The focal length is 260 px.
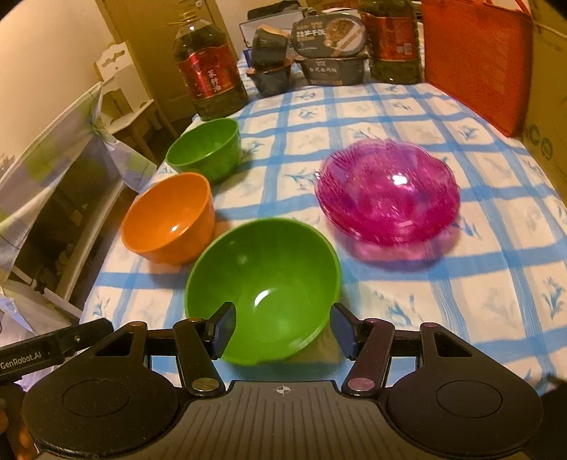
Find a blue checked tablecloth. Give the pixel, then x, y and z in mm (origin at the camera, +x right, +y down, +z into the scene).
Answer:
(460, 289), at (203, 50, 249)

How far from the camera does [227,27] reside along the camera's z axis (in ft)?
4.671

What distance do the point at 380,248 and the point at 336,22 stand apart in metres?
0.618

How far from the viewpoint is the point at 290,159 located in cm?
46.1

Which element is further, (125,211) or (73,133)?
(125,211)

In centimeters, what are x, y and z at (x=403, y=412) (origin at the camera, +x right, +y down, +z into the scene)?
(2.6, 3.6, 4.5)

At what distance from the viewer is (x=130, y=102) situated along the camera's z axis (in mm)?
1331

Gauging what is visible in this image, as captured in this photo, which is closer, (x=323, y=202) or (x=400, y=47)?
(x=323, y=202)

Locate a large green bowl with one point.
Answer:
(262,283)

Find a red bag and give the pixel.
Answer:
[475, 59]

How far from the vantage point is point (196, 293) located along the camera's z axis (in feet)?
0.854

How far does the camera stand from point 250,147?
20.62 inches

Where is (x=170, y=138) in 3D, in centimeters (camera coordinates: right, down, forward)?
(-86.7, -83.7, 183.1)

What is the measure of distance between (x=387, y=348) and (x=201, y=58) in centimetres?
74.0

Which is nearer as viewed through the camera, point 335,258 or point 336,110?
point 335,258

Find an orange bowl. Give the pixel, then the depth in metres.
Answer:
(170,218), 0.410 metres

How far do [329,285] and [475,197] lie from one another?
0.897 feet

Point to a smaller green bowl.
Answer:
(203, 149)

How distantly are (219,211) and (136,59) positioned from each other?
5.935 feet

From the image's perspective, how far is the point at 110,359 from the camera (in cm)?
5.9

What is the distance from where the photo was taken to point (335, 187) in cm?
34.3

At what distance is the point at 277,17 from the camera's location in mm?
784
